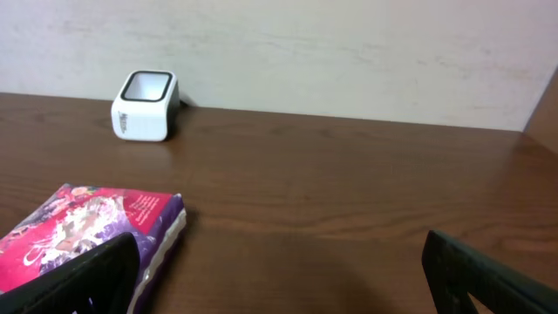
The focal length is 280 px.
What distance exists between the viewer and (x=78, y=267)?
0.230ft

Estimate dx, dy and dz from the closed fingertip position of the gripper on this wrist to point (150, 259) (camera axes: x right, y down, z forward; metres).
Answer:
(-0.102, 0.049, 0.134)

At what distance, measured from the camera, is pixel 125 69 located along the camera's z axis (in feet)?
1.846

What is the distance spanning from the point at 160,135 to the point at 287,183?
0.224m

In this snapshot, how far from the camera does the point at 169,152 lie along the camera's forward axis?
446mm

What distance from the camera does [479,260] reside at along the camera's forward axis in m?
0.071

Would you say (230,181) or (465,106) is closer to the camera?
(230,181)

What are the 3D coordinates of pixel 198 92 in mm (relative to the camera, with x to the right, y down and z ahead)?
(-161, -130, 584)

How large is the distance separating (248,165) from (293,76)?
0.754ft

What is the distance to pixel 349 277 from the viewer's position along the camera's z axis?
0.893 feet

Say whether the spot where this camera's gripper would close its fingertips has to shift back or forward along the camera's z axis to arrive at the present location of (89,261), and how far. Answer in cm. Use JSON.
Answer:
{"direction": "back", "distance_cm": 2.2}

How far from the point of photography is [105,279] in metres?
0.075

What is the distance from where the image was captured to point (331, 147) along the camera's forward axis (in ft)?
1.602

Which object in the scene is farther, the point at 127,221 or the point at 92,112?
the point at 92,112

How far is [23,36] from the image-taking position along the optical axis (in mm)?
536

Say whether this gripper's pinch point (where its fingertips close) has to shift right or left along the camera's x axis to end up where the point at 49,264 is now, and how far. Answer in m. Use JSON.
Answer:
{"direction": "left", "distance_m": 0.162}

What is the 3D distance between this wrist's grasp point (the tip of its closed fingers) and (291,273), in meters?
0.195

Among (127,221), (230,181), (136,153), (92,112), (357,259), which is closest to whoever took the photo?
(127,221)

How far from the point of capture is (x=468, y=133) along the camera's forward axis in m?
0.575

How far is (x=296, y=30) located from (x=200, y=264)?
0.428 metres

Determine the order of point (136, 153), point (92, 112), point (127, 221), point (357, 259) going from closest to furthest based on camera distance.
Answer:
point (127, 221) → point (357, 259) → point (136, 153) → point (92, 112)

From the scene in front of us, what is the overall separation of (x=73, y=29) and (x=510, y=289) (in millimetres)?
690

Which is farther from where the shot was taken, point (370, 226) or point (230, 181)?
point (230, 181)

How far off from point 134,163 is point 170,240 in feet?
0.664

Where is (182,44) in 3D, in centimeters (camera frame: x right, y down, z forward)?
(-17.8, -21.2, 53.5)

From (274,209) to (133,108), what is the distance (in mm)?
273

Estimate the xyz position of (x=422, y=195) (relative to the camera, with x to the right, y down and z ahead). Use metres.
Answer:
(0.202, 0.055, 0.390)
